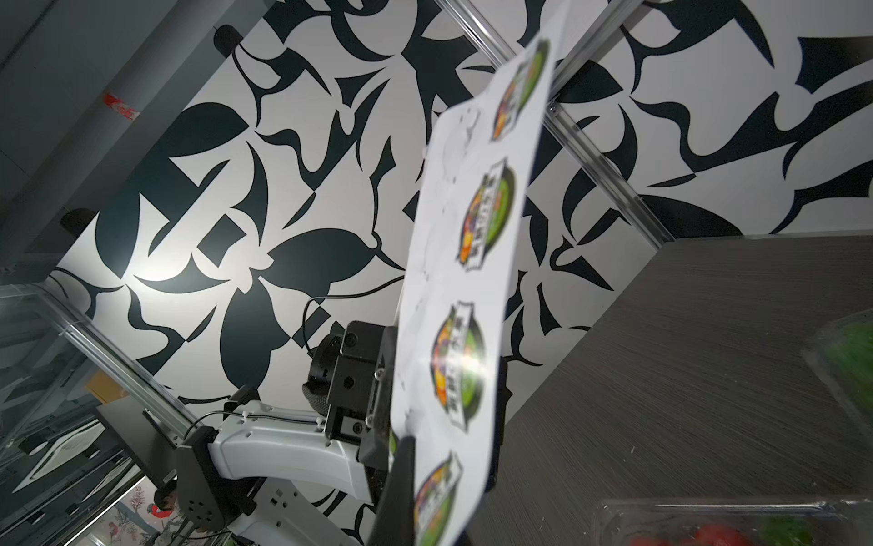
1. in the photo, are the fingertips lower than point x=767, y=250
Yes.
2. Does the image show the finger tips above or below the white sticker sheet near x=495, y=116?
In the image, the finger tips are below the white sticker sheet near x=495, y=116.
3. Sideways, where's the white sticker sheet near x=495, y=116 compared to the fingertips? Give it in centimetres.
My estimate is 1.8 cm right.
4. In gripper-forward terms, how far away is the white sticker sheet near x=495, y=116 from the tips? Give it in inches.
Around 0.9 in forward.
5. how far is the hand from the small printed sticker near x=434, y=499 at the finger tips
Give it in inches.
Close to 1.3 in.
